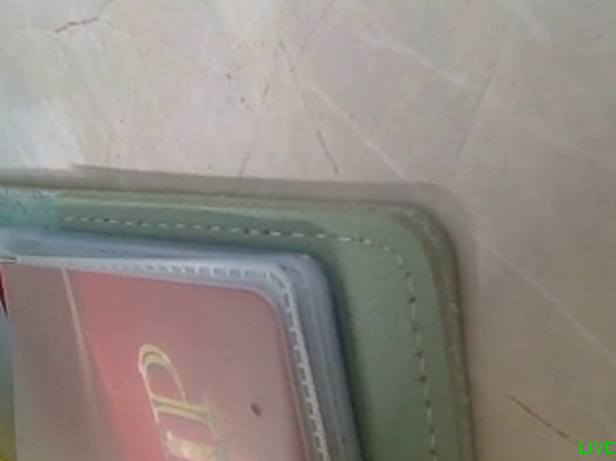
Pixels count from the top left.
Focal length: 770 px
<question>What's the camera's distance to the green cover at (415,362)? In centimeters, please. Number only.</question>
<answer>7.5</answer>
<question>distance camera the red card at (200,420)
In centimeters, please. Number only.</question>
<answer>9.0</answer>
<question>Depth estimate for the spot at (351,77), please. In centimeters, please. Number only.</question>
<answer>7.2</answer>
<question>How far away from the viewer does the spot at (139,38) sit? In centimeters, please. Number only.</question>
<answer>8.8</answer>
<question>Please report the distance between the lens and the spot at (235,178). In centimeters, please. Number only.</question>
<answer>8.6</answer>
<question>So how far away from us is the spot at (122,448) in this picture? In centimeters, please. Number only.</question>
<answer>10.1</answer>
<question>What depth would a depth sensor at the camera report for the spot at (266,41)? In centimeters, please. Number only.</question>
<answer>7.7</answer>
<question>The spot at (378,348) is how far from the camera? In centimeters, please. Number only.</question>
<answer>7.7</answer>
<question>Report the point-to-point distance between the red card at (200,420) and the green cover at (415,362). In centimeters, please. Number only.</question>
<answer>2.9</answer>
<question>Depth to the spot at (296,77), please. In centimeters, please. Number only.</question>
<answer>7.6</answer>
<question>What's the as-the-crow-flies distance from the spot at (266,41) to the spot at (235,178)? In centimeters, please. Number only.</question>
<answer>1.6</answer>
